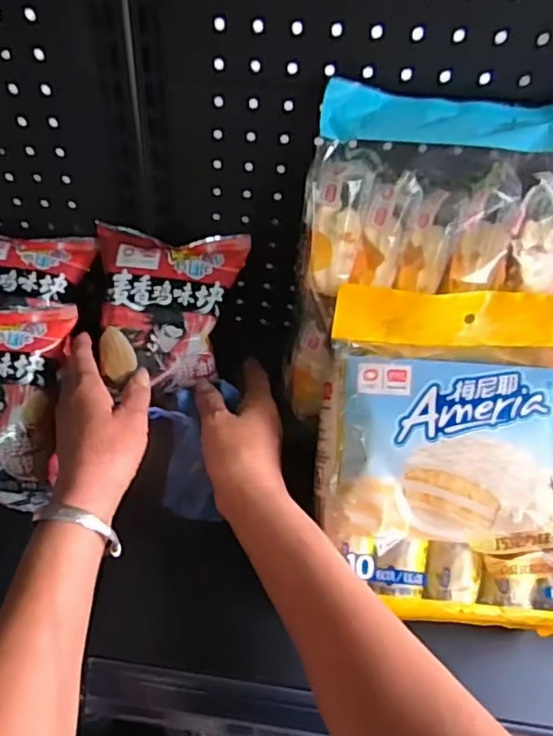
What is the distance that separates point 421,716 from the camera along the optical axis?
12.13 inches

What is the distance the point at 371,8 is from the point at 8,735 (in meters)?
0.468

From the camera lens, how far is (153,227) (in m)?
0.542

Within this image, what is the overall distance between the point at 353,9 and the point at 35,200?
0.955 ft

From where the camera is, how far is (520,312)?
0.457 meters

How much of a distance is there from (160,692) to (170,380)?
25.8 cm

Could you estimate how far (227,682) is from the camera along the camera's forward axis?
43.7 centimetres

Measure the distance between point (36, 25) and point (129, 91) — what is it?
0.075m

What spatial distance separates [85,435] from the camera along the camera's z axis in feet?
1.297

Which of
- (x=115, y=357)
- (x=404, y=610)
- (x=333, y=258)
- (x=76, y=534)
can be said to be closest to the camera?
(x=76, y=534)

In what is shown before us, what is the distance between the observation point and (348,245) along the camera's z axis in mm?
452

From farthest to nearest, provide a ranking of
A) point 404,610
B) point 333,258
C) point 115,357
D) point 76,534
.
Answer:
point 115,357 → point 333,258 → point 404,610 → point 76,534

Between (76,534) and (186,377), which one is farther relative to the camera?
(186,377)

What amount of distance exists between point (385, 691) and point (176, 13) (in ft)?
1.430

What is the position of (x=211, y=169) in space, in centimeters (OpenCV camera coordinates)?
(-5.7, -15.7, 49.3)

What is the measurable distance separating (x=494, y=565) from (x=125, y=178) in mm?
417

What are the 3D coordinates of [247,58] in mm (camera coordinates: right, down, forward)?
(-24, -208, 428)

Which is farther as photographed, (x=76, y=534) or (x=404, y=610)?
(x=404, y=610)

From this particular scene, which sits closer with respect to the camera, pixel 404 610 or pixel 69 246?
pixel 404 610

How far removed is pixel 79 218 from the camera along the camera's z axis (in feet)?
1.749

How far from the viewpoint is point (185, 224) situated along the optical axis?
0.527 meters

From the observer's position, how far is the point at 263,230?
53.8 cm

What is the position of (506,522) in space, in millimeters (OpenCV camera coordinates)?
(152, 108, 424)
